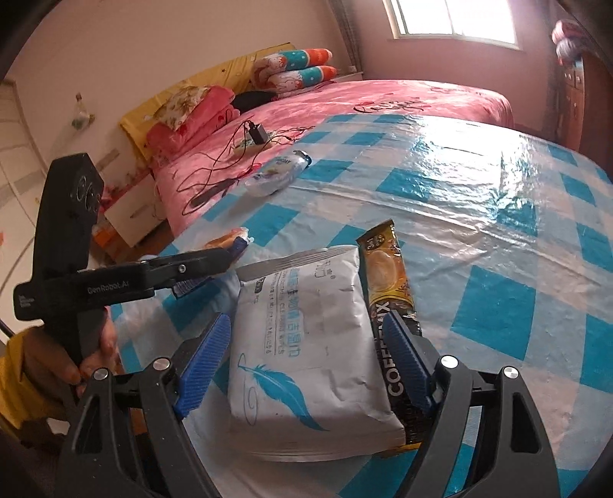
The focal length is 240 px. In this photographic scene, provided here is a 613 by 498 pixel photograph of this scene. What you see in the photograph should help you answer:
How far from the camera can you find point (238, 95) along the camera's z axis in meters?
1.63

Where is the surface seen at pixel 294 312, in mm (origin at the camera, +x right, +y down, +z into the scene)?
(-9, 35, 135)

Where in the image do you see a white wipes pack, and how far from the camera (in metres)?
[307,344], 0.118 metres

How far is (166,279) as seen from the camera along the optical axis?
0.12 meters

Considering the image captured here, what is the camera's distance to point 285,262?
17.4 cm

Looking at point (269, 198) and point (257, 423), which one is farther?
point (269, 198)

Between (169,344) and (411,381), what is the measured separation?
19.0cm

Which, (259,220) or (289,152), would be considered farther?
(289,152)

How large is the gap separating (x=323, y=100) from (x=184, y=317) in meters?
1.30

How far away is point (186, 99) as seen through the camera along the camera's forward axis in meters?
1.22

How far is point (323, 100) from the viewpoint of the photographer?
112.3 centimetres

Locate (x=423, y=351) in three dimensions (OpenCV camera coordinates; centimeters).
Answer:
(4.4, 3.7, 7.7)

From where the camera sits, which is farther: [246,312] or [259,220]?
[259,220]

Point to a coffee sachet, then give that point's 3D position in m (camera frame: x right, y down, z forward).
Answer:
(390, 290), at (0.049, 0.022, 0.134)

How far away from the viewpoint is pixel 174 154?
52.65 inches

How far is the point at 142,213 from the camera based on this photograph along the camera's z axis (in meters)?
1.53

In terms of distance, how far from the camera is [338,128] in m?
0.41

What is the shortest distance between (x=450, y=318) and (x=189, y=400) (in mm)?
142

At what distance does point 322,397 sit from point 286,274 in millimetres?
87
